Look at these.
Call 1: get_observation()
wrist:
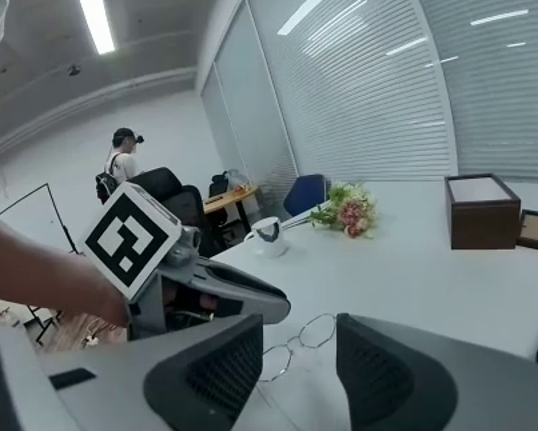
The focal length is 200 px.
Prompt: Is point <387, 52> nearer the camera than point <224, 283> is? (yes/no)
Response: No.

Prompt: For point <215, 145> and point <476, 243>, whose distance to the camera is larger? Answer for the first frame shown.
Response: Point <215, 145>.

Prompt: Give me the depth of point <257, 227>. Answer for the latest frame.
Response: 51.1 centimeters.

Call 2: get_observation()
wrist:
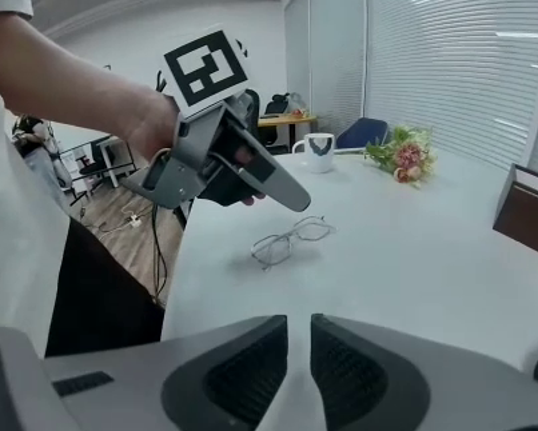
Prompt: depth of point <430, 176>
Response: 43.4 centimeters.

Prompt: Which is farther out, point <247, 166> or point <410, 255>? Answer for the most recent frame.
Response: Point <410, 255>.

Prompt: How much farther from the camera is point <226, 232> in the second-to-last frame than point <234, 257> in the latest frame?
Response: 315.5 centimeters.

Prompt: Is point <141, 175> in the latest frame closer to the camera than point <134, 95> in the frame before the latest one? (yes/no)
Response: Yes.

